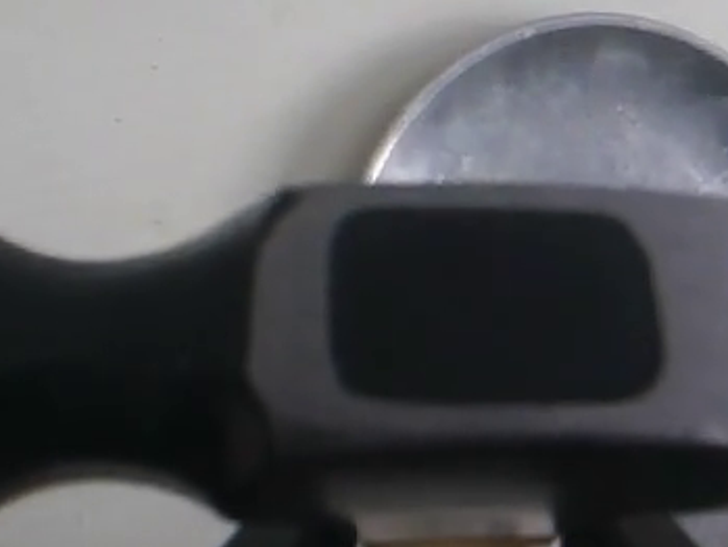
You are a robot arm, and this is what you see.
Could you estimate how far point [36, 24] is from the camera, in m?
About 0.320 m
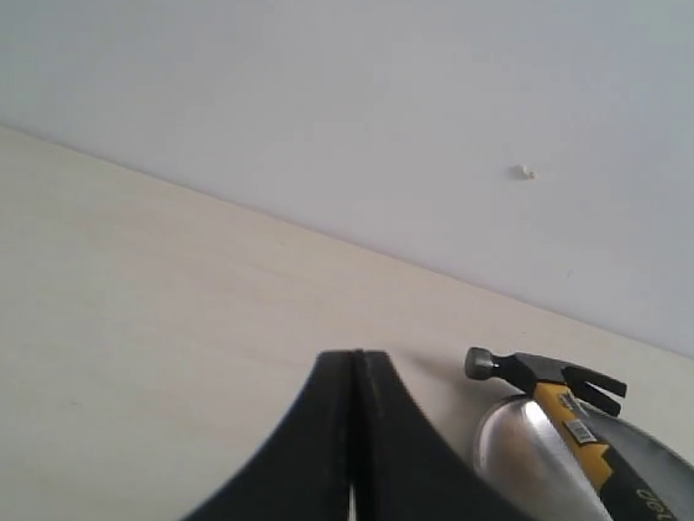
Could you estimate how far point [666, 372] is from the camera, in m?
About 0.610 m
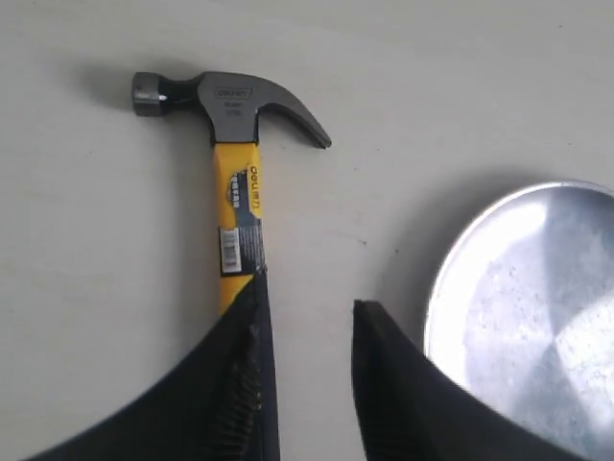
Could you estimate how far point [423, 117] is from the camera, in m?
About 0.317 m
